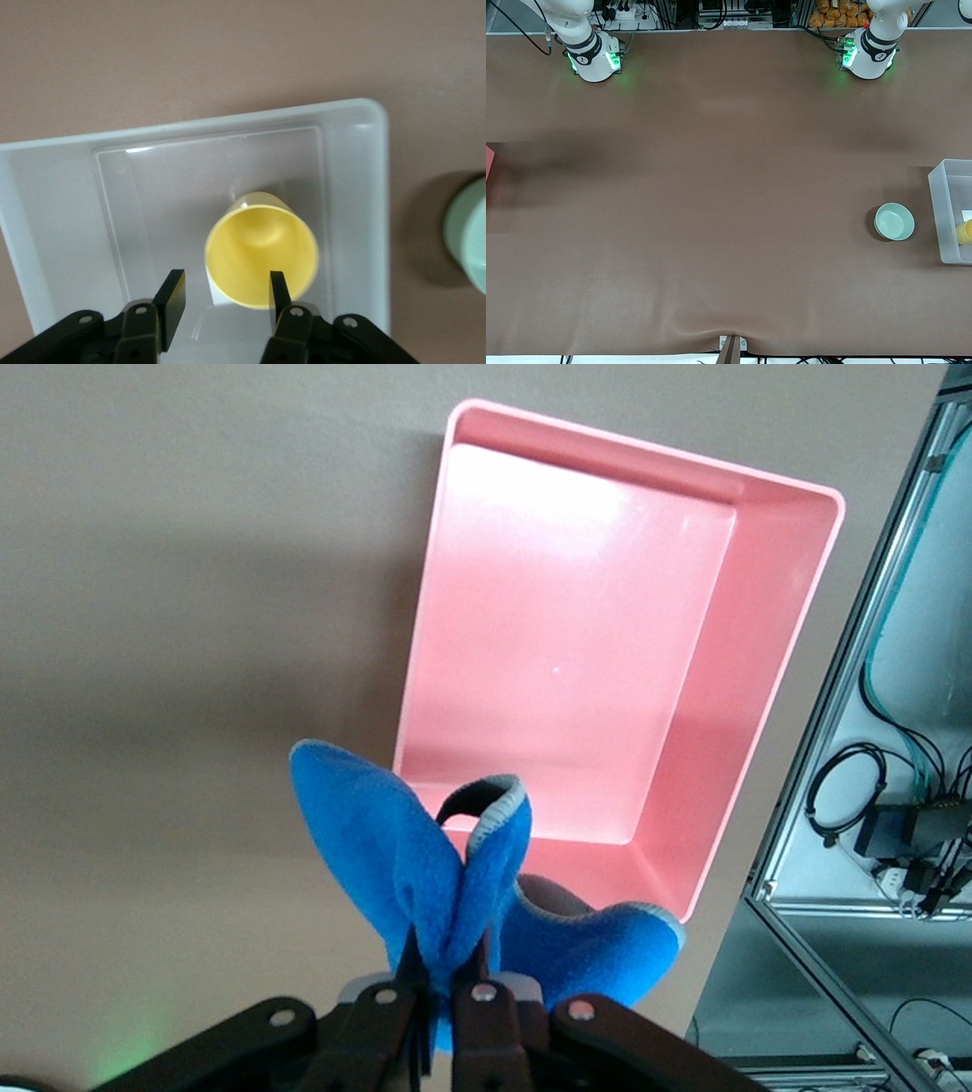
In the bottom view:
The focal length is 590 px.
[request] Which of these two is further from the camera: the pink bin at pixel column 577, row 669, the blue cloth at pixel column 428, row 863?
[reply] The more distant is the pink bin.
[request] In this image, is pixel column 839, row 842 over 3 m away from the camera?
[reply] no
